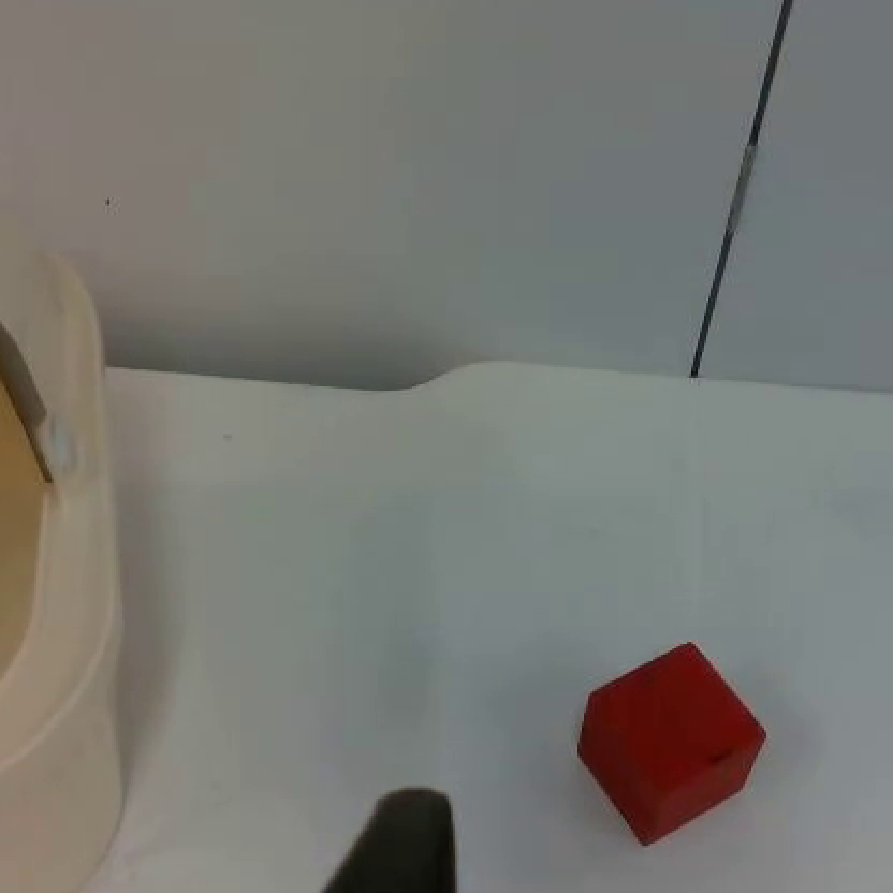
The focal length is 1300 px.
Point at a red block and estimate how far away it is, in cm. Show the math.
Pixel: (670, 741)
Endpoints: (601, 786), (733, 694)
Apparent span = √((733 - 601)² + (786 - 694)²) = 161 px
True span ≈ 6.7 cm
Depth = focal length × true span / apparent span = 1300 × 6.7 / 161 = 54.1 cm
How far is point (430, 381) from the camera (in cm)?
71.5
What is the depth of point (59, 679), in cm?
39.8
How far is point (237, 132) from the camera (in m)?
0.59
